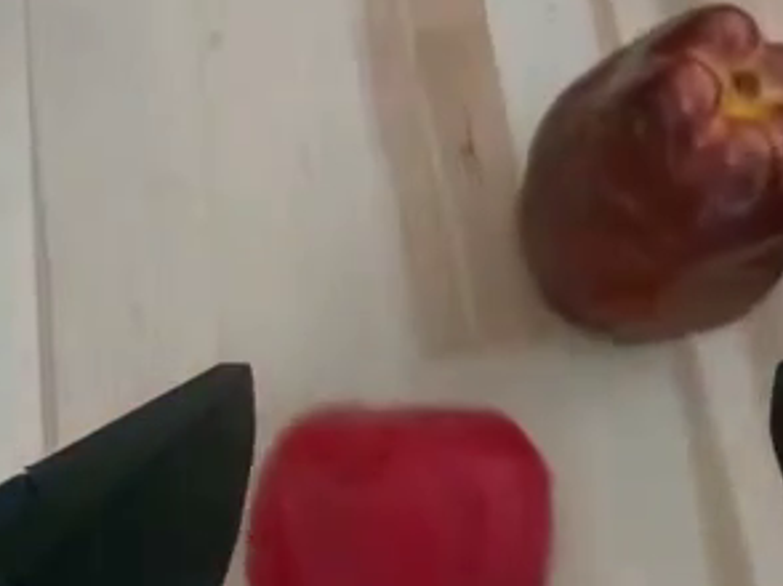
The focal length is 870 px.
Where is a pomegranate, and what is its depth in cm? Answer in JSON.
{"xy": [672, 174], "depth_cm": 18.8}
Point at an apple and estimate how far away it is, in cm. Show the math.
Location: (398, 552)
Endpoints: (249, 550), (550, 556)
Span in the image = sqrt((550 - 249)**2 + (556 - 550)**2) = 301 px
Physical span ~ 6.2 cm
Distance = focal length * physical span / span in the image = 870 * 6.2 / 301 = 17.9 cm
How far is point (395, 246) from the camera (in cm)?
24.3
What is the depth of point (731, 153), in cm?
18.3
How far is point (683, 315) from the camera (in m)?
0.21
